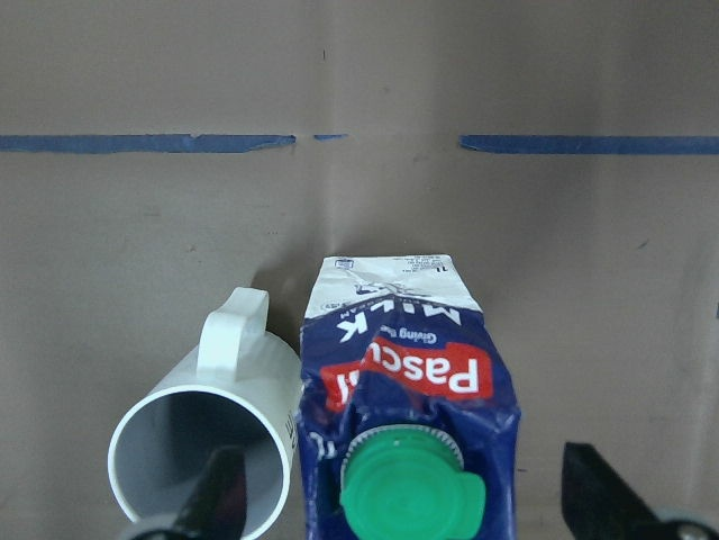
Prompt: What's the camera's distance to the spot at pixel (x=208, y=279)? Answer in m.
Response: 0.307 m.

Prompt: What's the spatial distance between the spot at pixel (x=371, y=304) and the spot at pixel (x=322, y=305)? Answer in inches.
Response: 1.2 in.

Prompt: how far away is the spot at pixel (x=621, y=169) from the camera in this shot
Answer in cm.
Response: 29.3 cm.

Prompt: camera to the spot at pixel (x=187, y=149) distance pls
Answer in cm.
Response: 29.1 cm.

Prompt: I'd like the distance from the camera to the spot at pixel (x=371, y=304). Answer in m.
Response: 0.184 m.

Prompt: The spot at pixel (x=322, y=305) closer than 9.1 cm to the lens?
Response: No.

